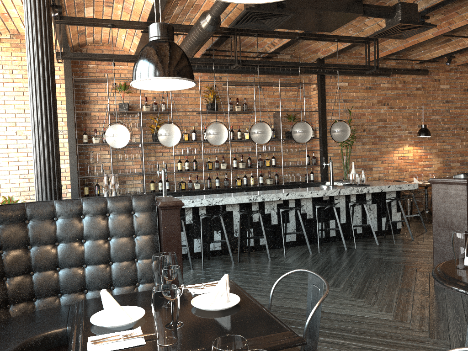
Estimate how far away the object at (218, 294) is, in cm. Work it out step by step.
Edges: (191, 304), (228, 276)
Physical size: about 22.1 cm
Size in pixels = sqrt((228 - 191)^2 + (304 - 276)^2) = 46 px
Focal length: about 410 px
Distance = focal length * physical size / size in pixels = 410 * 22.1 / 46 = 197.0 cm
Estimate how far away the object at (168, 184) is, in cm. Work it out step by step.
Edges: (167, 176), (168, 191)
Physical size: about 29.8 cm
Size in pixels = sqrt((168 - 167)^2 + (191 - 176)^2) = 15 px
Distance = focal length * physical size / size in pixels = 410 * 29.8 / 15 = 814.5 cm
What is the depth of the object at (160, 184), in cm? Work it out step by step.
Edges: (160, 176), (160, 191)
Physical size: about 30.3 cm
Size in pixels = 191 - 176 = 15 px
Distance = focal length * physical size / size in pixels = 410 * 30.3 / 15 = 828.2 cm
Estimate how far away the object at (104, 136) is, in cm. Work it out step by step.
Edges: (103, 127), (104, 143)
Physical size: about 28.5 cm
Size in pixels = sqrt((104 - 103)^2 + (143 - 127)^2) = 16 px
Distance = focal length * physical size / size in pixels = 410 * 28.5 / 16 = 730.3 cm
